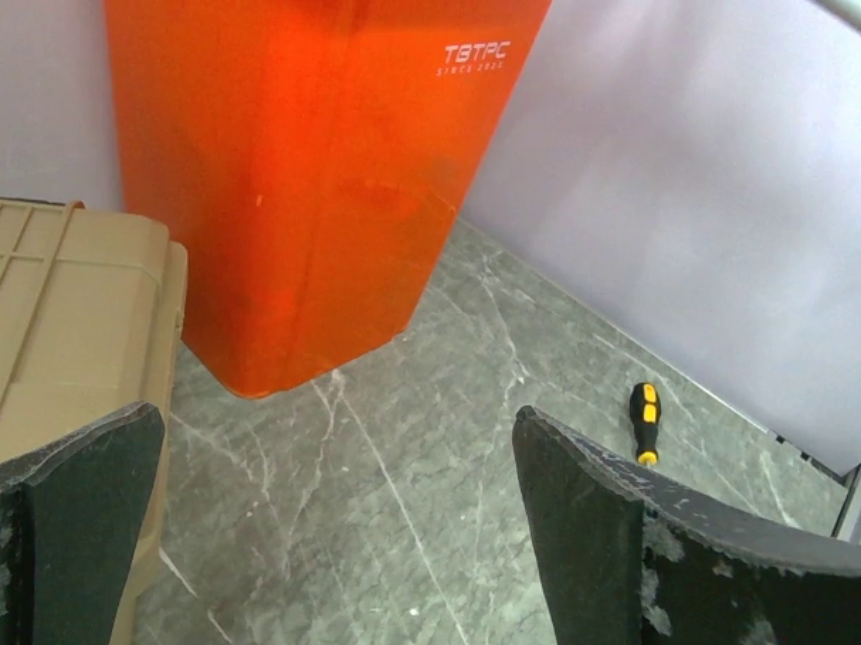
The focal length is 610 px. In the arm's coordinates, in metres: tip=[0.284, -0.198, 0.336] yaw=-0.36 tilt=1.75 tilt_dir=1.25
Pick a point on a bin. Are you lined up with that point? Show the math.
Bin: pixel (309, 109)
Where the gripper would land if lowered vertically: below the picture
Gap right in the picture ≈ -0.021 m
Gap up in the picture ≈ 0.270 m
Picture right, in the arm's axes = (cos(yaw), sin(yaw)) = (cos(-0.36), sin(-0.36)) = (0.936, -0.352)
Picture up, in the arm's axes = (-sin(yaw), cos(yaw)) = (0.352, 0.936)
Move = gap right × picture right + gap up × picture up = -0.021 × (0.936, -0.352) + 0.270 × (0.352, 0.936) = (0.075, 0.260) m
New position = tip + move = (0.284, -0.198) + (0.075, 0.260) = (0.359, 0.062) m
Length of the move = √(0.075² + 0.260²) = 0.271 m
Lined up (within 0.02 m)? 0.271 ≥ 0.02, so no
